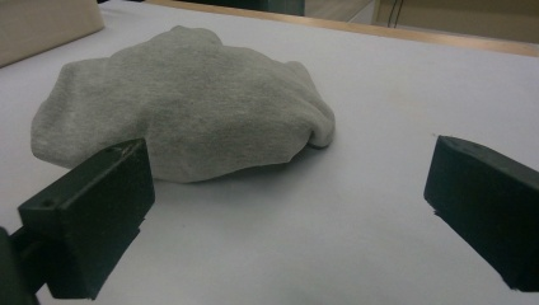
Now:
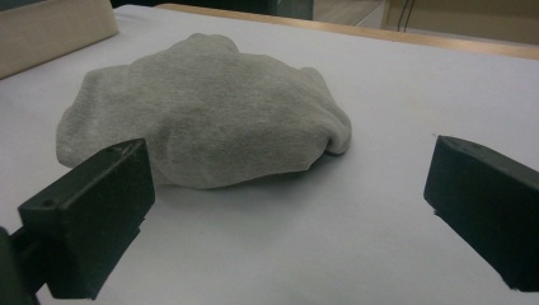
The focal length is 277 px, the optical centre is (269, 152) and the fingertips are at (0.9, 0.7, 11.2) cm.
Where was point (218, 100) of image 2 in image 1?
[197, 92]
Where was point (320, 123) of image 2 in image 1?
[302, 116]
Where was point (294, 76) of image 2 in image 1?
[276, 69]
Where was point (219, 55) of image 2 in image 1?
[198, 47]
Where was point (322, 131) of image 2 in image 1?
[303, 123]
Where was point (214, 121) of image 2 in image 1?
[193, 113]
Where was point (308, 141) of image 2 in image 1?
[288, 133]
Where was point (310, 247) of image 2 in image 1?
[292, 238]
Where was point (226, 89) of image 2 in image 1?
[206, 81]
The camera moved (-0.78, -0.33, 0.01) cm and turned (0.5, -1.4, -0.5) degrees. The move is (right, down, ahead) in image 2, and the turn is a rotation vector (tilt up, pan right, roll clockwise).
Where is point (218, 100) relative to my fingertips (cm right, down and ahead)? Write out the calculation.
In image 1: (197, 92)
Lens distortion: small
Without the rotation = (197, 92) rotated by (-0.5, 1.4, 0.5) degrees = (205, 94)
Disparity in x = 205 − 218 = -13 px
Pixels from centre = 205 − 269 = -64 px
Depth = (focal length × move right − pixels from centre × move ahead) ÷ disparity = (277 × (-0.78) − (-64) × 0.01) ÷ (-13) = (-216.06 − (-0.64)) ÷ (-13) = -215.42 ÷ (-13) = 16.6 cm
Right of the camera = (x − centre x) × depth ÷ focal length = (218 − 269) × 16.6 ÷ 277 = -3.1 cm
Down from the camera = (y − centre y) × depth ÷ focal length = (100 − 152) × 16.6 ÷ 277 = -3.1 cm
From the fingertips = (right, down, depth) − fingertips = (-3.1, -3.1, 16.6) − (0.9, 0.7, 11.2) = (-4.0, -3.8, 5.4) cm
Would the fingertips close on that exact spot? no
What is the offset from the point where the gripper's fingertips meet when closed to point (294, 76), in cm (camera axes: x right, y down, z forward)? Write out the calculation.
In image 1: (276, 69)
Lens distortion: small
Without the rotation = (276, 69) rotated by (-0.5, 1.4, 0.5) degrees = (283, 72)
Disparity in x = 283 − 294 = -11 px
Pixels from centre = 283 − 269 = 14 px
Depth = (focal length × move right − pixels from centre × move ahead) ÷ disparity = (277 × (-0.78) − 14 × 0.01) ÷ (-11) = (-216.06 − 0.14) ÷ (-11) = -216.2 ÷ (-11) = 19.7 cm
Right of the camera = (x − centre x) × depth ÷ focal length = (294 − 269) × 19.7 ÷ 277 = 1.8 cm
Down from the camera = (y − centre y) × depth ÷ focal length = (76 − 152) × 19.7 ÷ 277 = -5.4 cm
From the fingertips = (right, down, depth) − fingertips = (1.8, -5.4, 19.7) − (0.9, 0.7, 11.2) = (0.9, -6.1, 8.5) cm
Would the fingertips close on that exact spot? no
